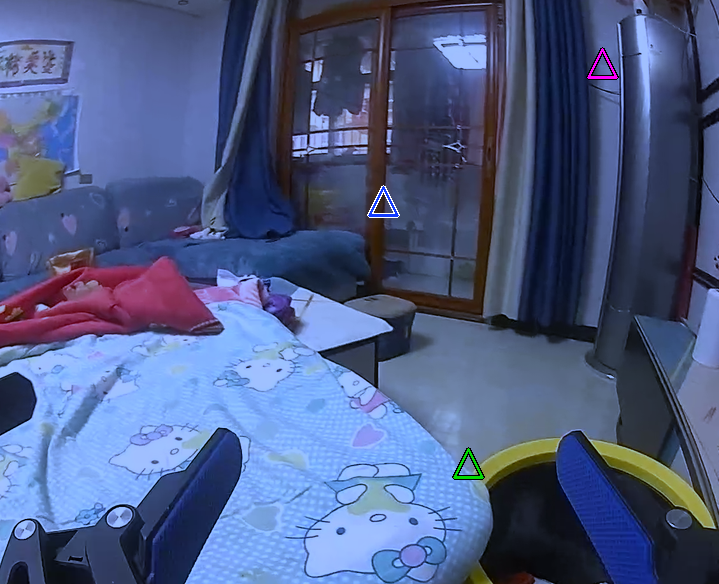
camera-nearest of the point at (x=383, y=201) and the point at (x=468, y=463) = point at (x=468, y=463)
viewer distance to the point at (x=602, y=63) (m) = 1.55
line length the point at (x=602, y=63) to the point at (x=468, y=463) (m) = 2.10
